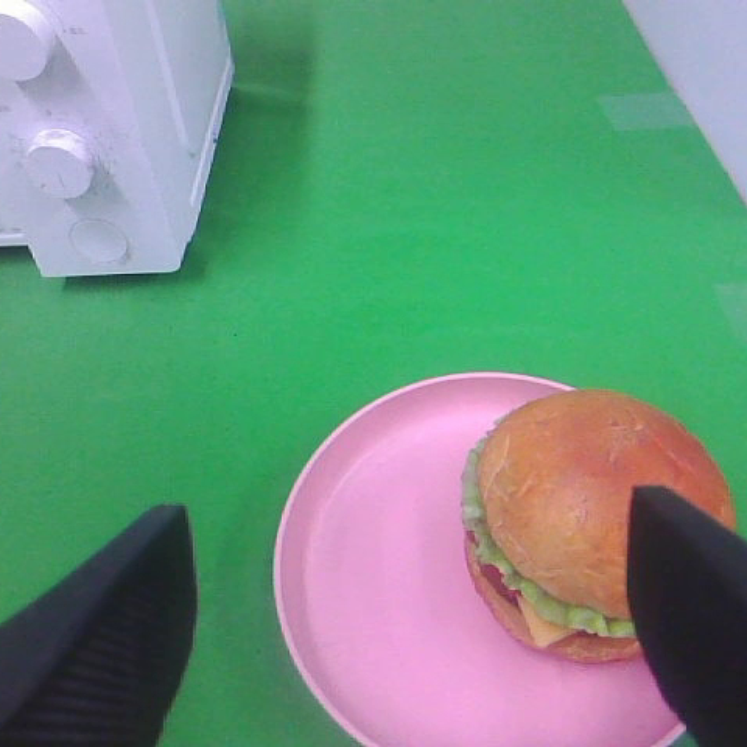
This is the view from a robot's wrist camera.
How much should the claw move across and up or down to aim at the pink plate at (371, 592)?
Just 1.1cm left and 17.7cm down.
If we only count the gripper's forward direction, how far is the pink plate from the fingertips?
About 21.3cm, forward only.
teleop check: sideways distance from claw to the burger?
7.8cm right.
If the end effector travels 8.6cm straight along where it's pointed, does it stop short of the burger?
Yes.
